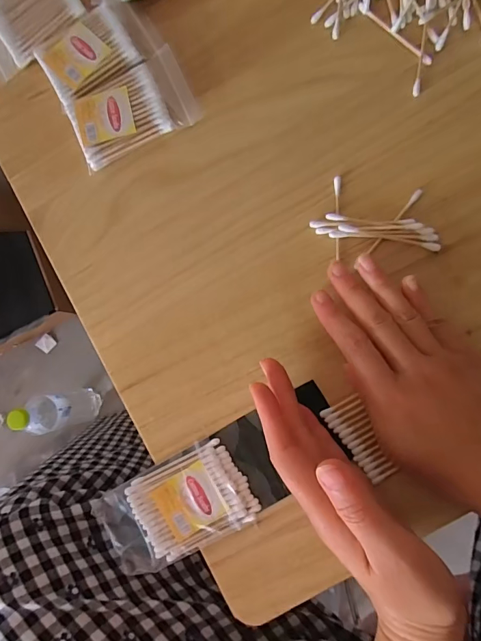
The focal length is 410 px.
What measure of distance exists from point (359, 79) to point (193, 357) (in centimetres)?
23.9

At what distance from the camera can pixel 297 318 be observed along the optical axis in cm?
29.7

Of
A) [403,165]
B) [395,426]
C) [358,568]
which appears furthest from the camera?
[403,165]

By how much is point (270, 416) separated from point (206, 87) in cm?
25.2

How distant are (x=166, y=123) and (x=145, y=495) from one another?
27.5cm

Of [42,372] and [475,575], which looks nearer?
[475,575]

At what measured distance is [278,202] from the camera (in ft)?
1.015

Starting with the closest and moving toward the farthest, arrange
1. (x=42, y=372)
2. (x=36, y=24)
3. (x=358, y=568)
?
1. (x=358, y=568)
2. (x=36, y=24)
3. (x=42, y=372)

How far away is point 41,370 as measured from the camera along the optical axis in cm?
90.9

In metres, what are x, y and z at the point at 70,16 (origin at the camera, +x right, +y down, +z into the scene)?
(-0.135, -0.241, 0.328)

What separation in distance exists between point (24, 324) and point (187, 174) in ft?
2.092

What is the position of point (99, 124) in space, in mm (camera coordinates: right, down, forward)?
(-107, -148, 312)

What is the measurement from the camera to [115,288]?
1.044 ft

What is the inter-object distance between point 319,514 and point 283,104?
0.284m

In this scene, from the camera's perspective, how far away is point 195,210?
316 mm

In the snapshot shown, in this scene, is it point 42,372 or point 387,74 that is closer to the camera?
point 387,74

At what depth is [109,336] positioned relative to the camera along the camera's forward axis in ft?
1.039

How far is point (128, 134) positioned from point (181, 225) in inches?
3.10

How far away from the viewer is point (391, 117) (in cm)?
30.0

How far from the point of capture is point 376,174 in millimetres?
300

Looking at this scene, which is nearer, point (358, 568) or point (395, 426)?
point (358, 568)

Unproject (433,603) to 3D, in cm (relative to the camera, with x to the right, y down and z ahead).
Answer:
(9.2, 13.5, 19.6)

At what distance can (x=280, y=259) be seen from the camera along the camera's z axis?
0.997ft
